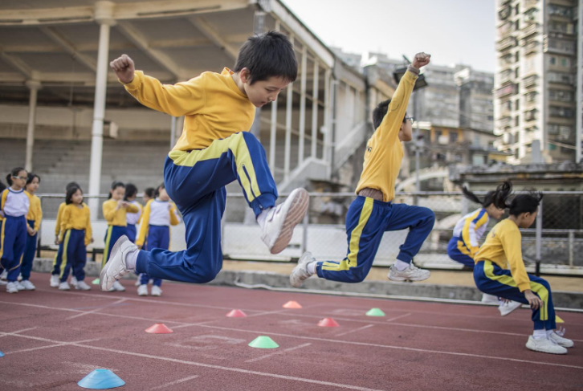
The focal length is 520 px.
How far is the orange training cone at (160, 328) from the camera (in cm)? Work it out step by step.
Opposite edges: (144, 330), (172, 330)
Real span ≈ 26.4 cm
Span in the image = 172 - 144 = 28 px
Depth = focal length · real span / span in the image = 520 · 26.4 / 28 = 490.3 cm
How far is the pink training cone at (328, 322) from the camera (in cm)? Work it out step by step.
Opposite edges: (317, 324), (338, 324)
Real span ≈ 23.5 cm
Span in the image = 338 - 317 = 21 px
Depth = focal length · real span / span in the image = 520 · 23.5 / 21 = 581.9 cm
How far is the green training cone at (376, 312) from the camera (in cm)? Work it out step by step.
Opposite edges: (365, 313), (385, 314)
Real span ≈ 25.3 cm
Span in the image = √((385 - 365)² + (314 - 313)²) = 20 px
Depth = focal length · real span / span in the image = 520 · 25.3 / 20 = 657.8 cm
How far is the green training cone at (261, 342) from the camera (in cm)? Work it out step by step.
Opposite edges: (248, 344), (279, 345)
Real span ≈ 26.5 cm
Span in the image = √((279 - 248)² + (345 - 344)²) = 31 px
Depth = focal length · real span / span in the image = 520 · 26.5 / 31 = 444.5 cm
